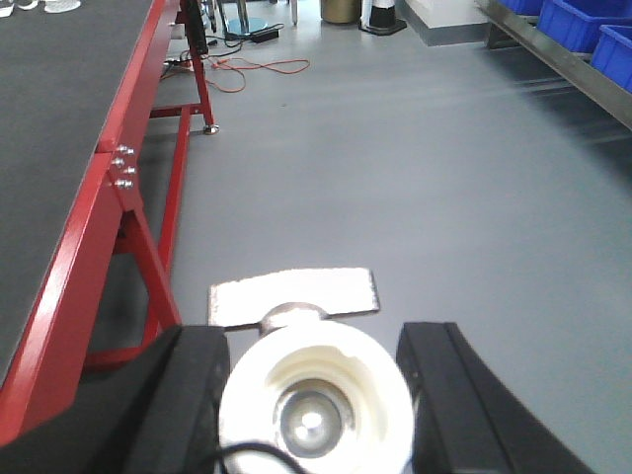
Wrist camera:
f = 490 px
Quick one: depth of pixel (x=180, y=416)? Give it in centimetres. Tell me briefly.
The distance from the camera to pixel (x=180, y=416) is 8.5 centimetres.
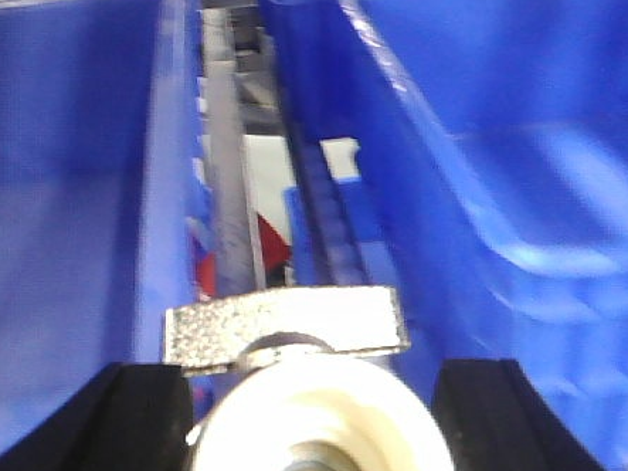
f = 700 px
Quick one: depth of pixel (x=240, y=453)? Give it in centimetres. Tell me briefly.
The distance from the camera to pixel (x=240, y=453) is 10.4 centimetres.
